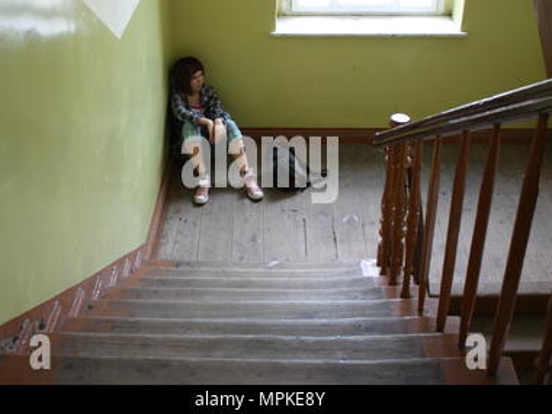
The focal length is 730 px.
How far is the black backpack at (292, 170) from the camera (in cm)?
464.1
